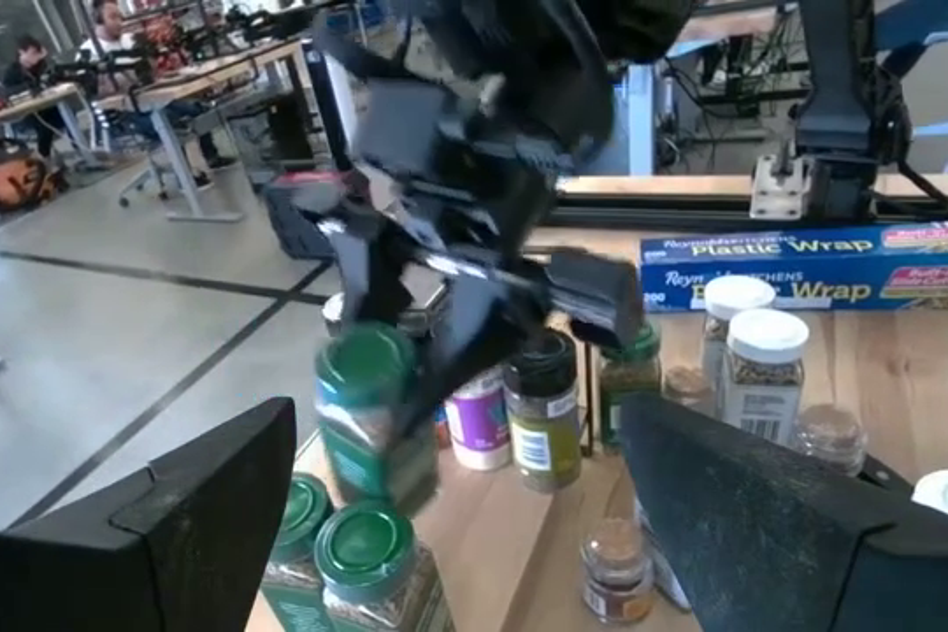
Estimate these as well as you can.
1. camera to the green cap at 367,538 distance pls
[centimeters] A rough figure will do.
25
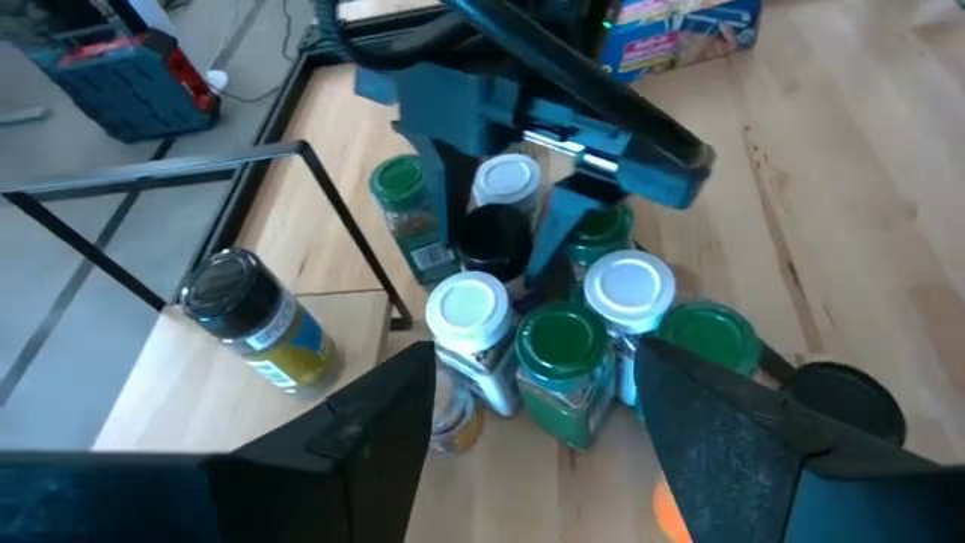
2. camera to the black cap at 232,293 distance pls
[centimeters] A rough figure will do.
24
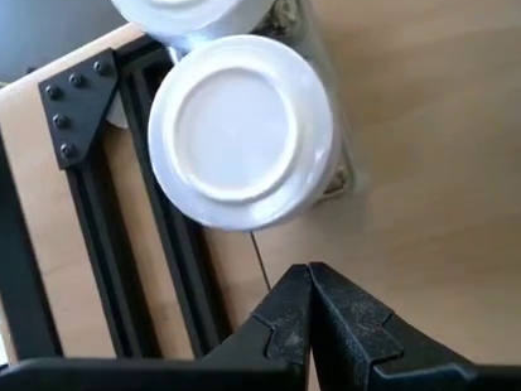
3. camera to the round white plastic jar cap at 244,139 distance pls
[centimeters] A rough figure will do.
9
